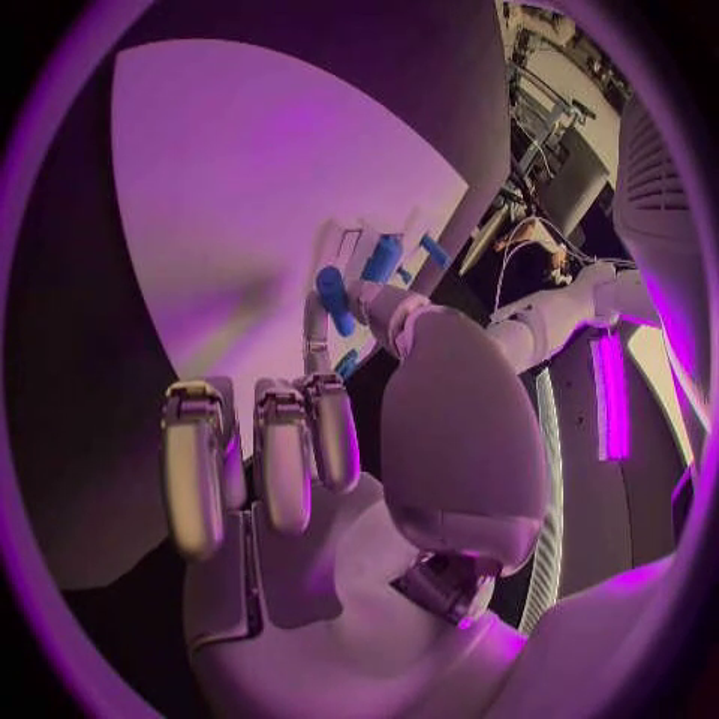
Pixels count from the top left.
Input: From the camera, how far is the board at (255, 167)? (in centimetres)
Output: ~7 cm
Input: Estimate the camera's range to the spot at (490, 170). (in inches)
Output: ~11 in
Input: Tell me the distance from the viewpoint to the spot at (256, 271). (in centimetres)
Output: ~10 cm
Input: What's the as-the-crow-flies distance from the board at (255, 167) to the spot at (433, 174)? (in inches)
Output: ~7 in
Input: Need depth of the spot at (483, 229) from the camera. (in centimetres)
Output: ~136 cm
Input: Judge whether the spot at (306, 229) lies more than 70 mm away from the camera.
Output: yes
